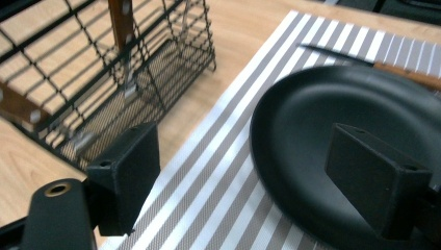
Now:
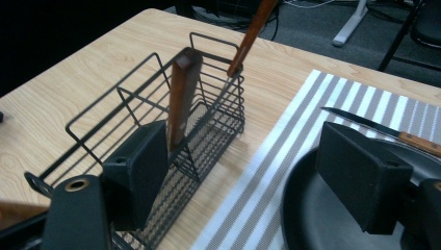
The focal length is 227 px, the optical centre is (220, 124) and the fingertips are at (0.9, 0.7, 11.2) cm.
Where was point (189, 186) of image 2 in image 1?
[155, 116]
